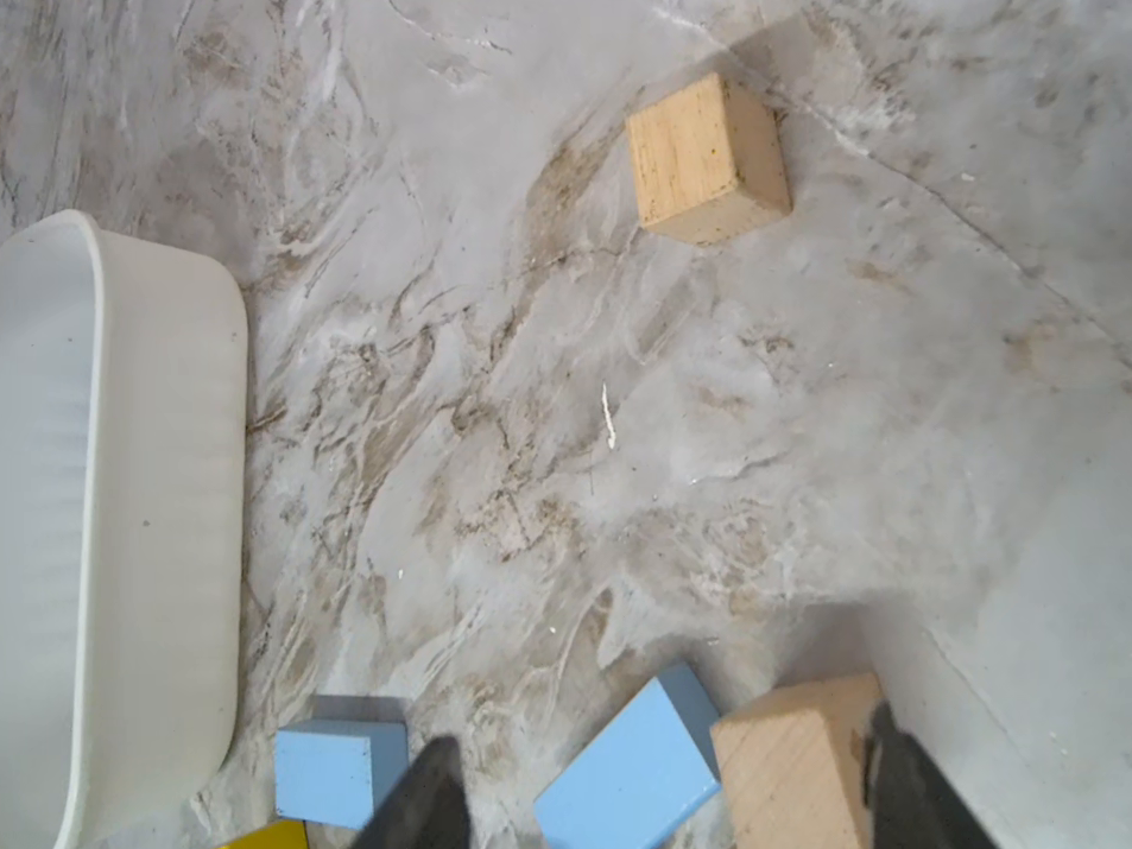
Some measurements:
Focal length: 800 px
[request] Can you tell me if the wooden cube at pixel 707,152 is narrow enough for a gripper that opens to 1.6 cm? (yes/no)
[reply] No
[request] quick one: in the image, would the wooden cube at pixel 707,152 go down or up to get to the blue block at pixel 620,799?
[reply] Down
